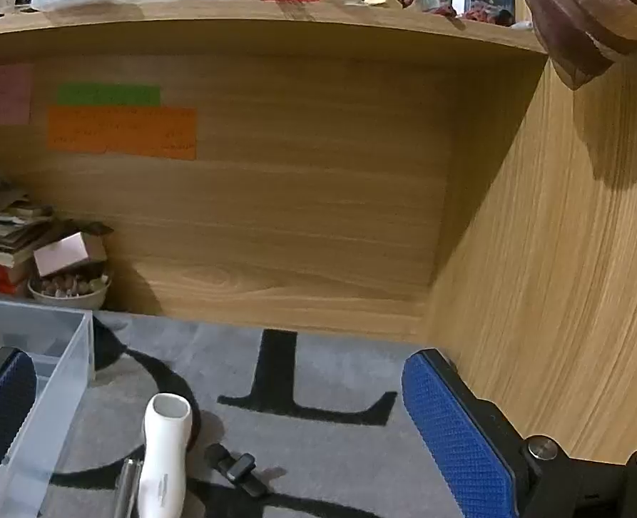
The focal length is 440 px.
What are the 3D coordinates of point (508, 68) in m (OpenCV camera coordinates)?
(0.190, -0.172, 0.365)

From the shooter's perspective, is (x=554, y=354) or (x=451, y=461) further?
(x=554, y=354)

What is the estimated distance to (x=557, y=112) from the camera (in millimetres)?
292

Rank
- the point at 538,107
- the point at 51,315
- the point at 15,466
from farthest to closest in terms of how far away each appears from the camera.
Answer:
1. the point at 51,315
2. the point at 538,107
3. the point at 15,466

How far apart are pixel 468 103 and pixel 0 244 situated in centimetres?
57.4

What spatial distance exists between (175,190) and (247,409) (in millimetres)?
287

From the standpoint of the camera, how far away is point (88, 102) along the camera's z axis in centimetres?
47.9

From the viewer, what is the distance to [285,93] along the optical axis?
19.59 inches

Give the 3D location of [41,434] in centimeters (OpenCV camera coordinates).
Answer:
(-18.1, 12.6, 24.1)

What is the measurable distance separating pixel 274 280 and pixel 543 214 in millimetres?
353

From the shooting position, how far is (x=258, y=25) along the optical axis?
0.969 feet

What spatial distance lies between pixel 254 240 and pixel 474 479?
494 millimetres

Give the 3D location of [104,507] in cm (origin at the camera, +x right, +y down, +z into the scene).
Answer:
(-14.0, 18.1, 25.0)

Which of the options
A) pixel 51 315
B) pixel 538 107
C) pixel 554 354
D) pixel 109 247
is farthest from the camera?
pixel 109 247

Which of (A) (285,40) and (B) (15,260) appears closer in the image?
(A) (285,40)

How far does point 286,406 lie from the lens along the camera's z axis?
41.0 centimetres

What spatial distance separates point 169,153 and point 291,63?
18.7 cm

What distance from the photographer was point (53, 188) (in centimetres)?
51.0

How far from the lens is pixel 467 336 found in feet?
1.448

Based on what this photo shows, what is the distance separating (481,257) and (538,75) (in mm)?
188

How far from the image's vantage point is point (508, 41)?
29.0 centimetres

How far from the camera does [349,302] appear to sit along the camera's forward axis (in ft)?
1.924

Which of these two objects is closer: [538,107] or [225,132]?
[538,107]
